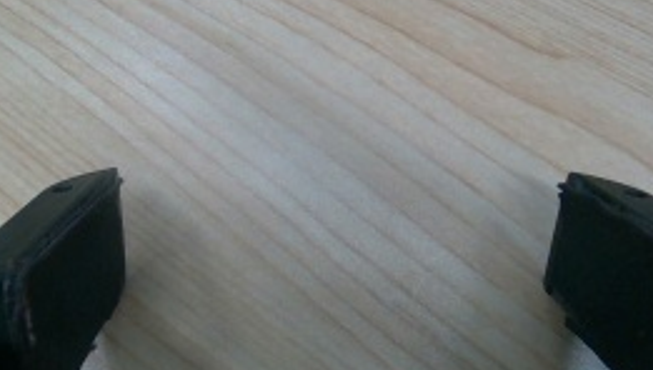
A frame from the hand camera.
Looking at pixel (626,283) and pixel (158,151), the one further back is pixel (158,151).
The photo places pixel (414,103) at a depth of 125 millimeters.
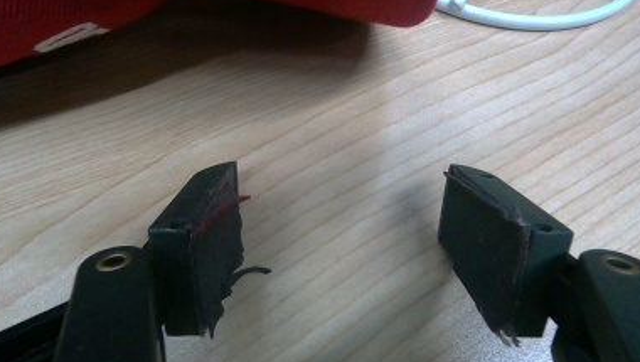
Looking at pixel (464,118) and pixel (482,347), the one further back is pixel (464,118).
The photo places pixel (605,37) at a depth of 155 millimeters.
